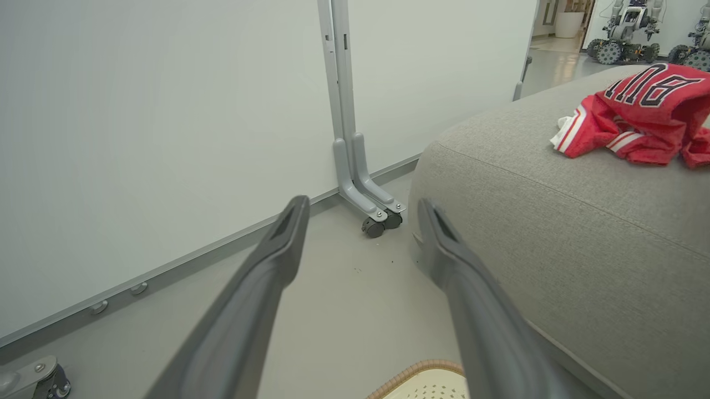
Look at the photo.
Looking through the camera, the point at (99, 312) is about 60.1cm away.
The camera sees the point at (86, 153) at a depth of 45.7cm.
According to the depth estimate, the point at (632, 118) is 34.0cm from the camera.
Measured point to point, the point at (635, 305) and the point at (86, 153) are 83.7cm apart.
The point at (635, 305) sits 29.4cm from the camera.
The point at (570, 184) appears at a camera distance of 35.6cm.
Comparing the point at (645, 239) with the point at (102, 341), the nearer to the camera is the point at (645, 239).
